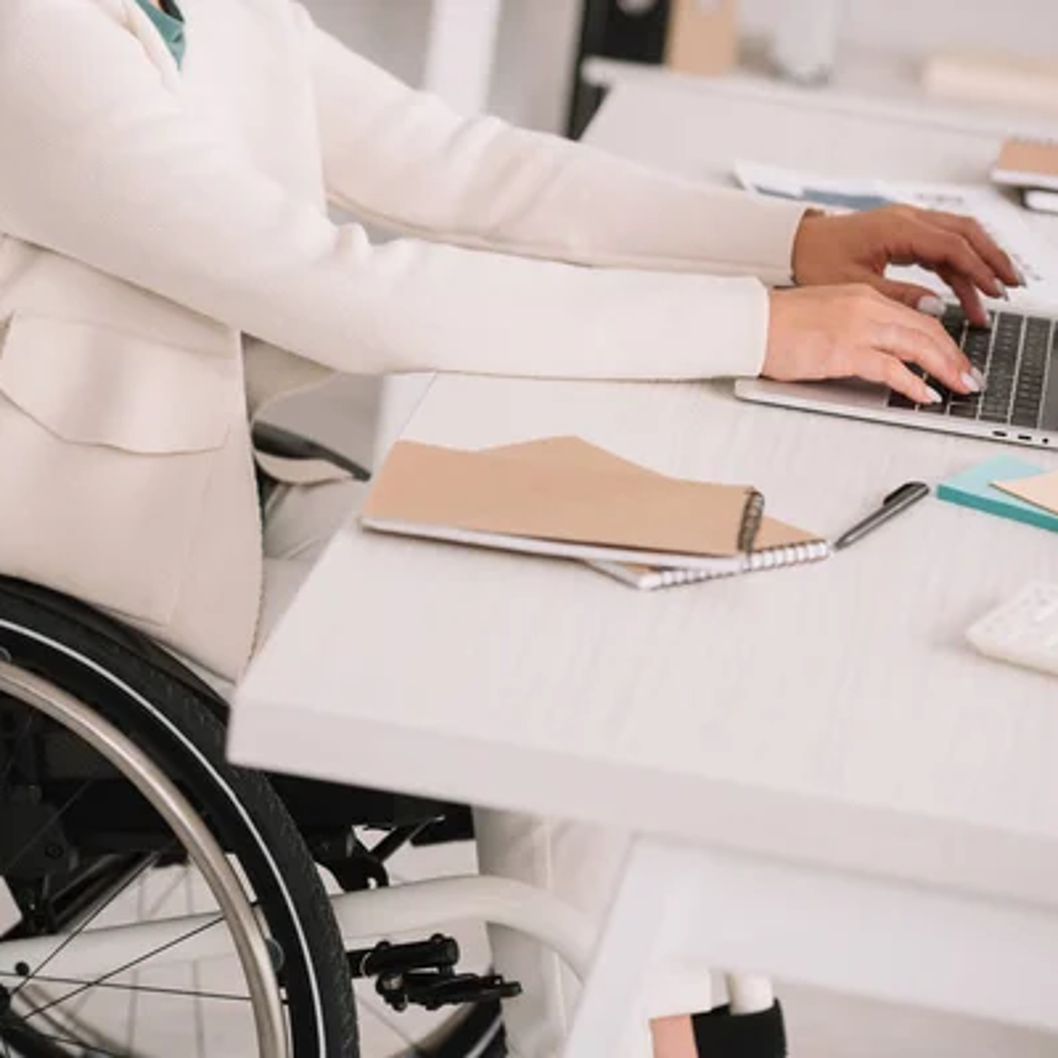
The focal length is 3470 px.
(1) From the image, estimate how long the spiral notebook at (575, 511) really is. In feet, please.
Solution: 0.8 ft.
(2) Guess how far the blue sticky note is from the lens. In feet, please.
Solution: 6.7 ft.
